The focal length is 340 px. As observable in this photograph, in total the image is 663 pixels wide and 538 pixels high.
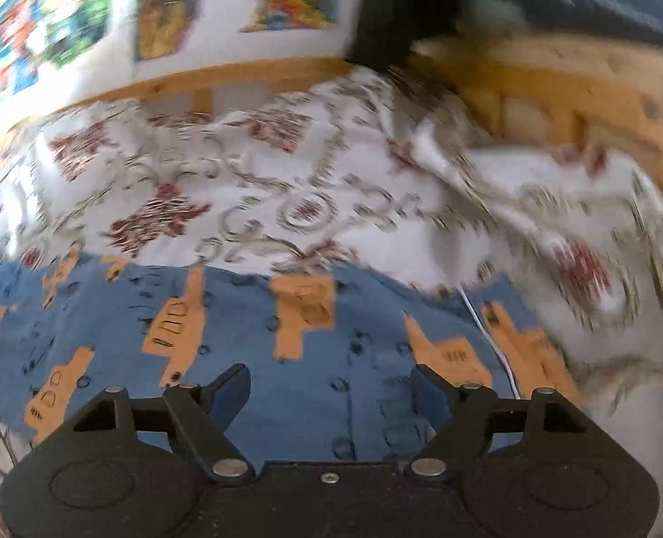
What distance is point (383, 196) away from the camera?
0.363m

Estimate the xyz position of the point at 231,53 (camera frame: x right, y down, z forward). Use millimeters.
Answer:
(-245, -536, 684)

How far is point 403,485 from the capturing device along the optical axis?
0.162 feet

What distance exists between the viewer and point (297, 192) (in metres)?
0.397

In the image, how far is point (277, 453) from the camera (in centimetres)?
13.5

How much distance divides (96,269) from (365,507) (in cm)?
31.5

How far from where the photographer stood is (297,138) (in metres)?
0.491

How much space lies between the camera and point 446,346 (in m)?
0.179

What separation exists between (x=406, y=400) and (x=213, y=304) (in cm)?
14.0

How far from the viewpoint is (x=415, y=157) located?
333 millimetres

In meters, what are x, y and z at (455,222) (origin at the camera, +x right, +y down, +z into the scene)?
(0.108, -0.041, 0.279)

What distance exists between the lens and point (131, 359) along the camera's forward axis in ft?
0.600

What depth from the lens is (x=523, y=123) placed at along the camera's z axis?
0.445 m

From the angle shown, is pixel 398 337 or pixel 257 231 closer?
pixel 398 337

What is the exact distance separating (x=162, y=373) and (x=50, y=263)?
0.280 metres

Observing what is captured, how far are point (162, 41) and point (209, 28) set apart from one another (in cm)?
12.2

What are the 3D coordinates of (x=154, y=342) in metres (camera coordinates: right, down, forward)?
(-0.117, 0.047, 0.197)

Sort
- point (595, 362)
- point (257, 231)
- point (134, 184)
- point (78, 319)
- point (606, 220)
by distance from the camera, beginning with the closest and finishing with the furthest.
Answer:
point (595, 362) → point (606, 220) → point (78, 319) → point (257, 231) → point (134, 184)

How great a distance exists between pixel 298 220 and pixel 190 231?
0.385 feet

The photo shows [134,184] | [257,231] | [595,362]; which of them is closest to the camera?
[595,362]

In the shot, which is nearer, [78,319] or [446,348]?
[446,348]

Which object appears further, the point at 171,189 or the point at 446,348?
the point at 171,189

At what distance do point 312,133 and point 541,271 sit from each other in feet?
1.283
